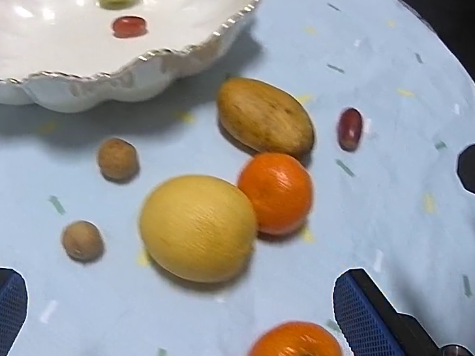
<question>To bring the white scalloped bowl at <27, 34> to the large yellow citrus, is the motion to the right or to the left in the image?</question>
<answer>Right.</answer>
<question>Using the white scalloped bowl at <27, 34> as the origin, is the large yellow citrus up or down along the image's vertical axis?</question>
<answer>Down.</answer>
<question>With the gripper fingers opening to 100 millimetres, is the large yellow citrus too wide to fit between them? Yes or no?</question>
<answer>No.</answer>
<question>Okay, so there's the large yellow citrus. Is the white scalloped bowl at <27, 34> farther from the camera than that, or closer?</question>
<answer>Farther.</answer>
